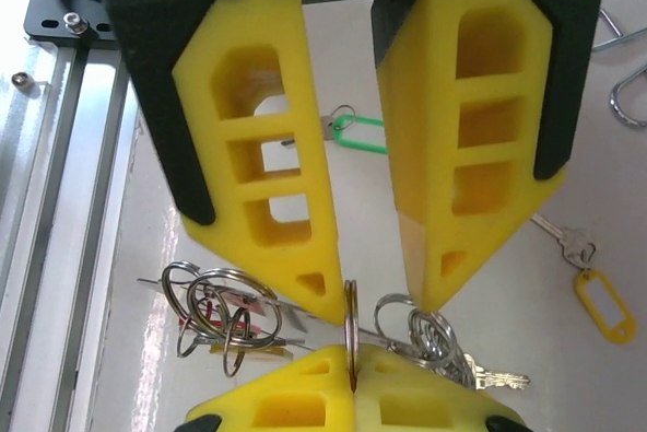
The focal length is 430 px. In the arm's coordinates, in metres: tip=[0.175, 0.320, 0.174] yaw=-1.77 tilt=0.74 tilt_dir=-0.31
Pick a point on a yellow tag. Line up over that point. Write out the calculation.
Yellow tag: at (610, 313)
Spot straight below the gripper: (324, 345)
Offset right in the image ≈ 0.176 m
Offset up in the image ≈ 0.019 m
Image right, in the arm's axes = (cos(yaw), sin(yaw)) = (cos(-1.77), sin(-1.77)) = (-0.198, -0.980)
Image up, in the arm's axes = (-sin(yaw), cos(yaw)) = (0.980, -0.198)
Move = offset right * image right + offset up * image up = 0.176 * (-0.198, -0.980) + 0.019 * (0.980, -0.198) = (-0.016, -0.176) m
New position = tip + move = (0.175, 0.320) + (-0.016, -0.176) = (0.159, 0.144) m
Length of the move = sqrt((-0.016)^2 + (-0.176)^2) = 0.177 m
Lined up before the move (within 0.02 m)? 0.177 >= 0.02, so no
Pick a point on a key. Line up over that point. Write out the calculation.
Key: at (486, 378)
Spot straight below the gripper: (324, 345)
Offset right in the image ≈ 0.095 m
Offset up in the image ≈ -0.019 m
Image right, in the arm's axes = (cos(yaw), sin(yaw)) = (cos(-1.77), sin(-1.77)) = (-0.198, -0.980)
Image up, in the arm's axes = (-sin(yaw), cos(yaw)) = (0.980, -0.198)
Move = offset right * image right + offset up * image up = 0.095 * (-0.198, -0.980) + (-0.019) * (0.980, -0.198) = (-0.037, -0.089) m
New position = tip + move = (0.175, 0.320) + (-0.037, -0.089) = (0.138, 0.231) m
Length of the move = sqrt((-0.037)^2 + (-0.089)^2) = 0.096 m
Lined up before the move (within 0.02 m)? 0.096 >= 0.02, so no
